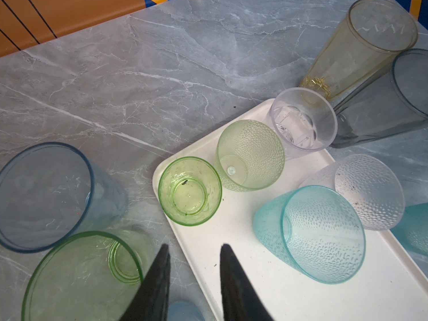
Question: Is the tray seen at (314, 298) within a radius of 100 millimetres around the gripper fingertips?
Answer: no

